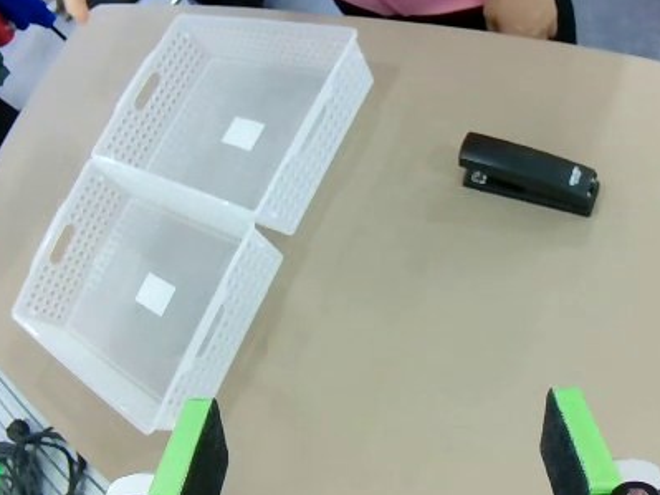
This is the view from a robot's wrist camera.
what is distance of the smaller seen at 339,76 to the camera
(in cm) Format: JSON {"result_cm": 56.3}
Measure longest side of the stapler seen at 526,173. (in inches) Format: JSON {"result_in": 4.6}
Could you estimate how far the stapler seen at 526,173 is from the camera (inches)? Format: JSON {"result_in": 18.4}
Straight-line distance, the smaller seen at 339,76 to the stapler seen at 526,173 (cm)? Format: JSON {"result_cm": 20.9}
